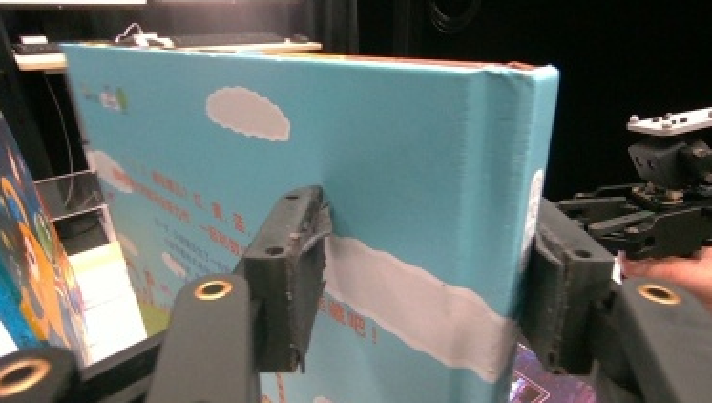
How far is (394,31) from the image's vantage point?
157.6 cm

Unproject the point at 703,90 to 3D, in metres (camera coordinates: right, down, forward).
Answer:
(0.892, -0.284, 1.023)

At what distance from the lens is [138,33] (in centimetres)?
171.0

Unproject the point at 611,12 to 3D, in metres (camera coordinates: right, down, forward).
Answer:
(0.721, -0.533, 1.130)

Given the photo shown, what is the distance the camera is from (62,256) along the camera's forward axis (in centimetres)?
38.3

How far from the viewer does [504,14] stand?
1.37m

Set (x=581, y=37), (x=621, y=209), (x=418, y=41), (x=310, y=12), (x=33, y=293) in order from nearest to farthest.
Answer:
1. (x=33, y=293)
2. (x=621, y=209)
3. (x=581, y=37)
4. (x=418, y=41)
5. (x=310, y=12)

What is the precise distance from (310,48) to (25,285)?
5.404 ft

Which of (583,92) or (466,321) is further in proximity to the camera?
(583,92)

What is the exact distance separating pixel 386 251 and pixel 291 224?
0.068 feet

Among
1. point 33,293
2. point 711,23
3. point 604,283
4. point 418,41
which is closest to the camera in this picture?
point 604,283

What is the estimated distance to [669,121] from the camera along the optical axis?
28.3 cm

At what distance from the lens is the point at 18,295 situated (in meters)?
0.22

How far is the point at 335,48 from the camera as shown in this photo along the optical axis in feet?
8.45

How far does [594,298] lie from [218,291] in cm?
6.5

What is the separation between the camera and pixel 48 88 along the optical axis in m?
1.57

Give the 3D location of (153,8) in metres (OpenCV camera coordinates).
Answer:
(-0.849, -0.810, 1.748)

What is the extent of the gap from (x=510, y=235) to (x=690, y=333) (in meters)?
0.03

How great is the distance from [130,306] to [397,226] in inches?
16.31

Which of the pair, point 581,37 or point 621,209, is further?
point 581,37

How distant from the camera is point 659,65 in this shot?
1076 mm
